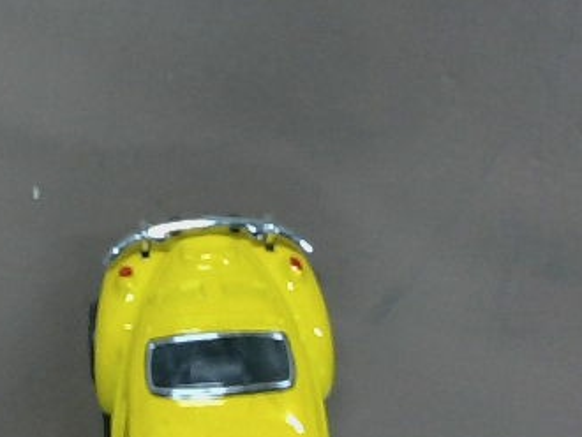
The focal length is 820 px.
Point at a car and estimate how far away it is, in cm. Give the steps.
Location: (210, 319)
Endpoints: (106, 436), (328, 429)
Span in pixels = √((328 - 106)² + (436 - 429)²) = 222 px
Real span ≈ 4.0 cm
Distance = focal length × real span / span in pixels = 820 × 4.0 / 222 = 14.8 cm
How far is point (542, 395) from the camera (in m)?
0.18
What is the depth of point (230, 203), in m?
0.17
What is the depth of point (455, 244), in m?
0.18
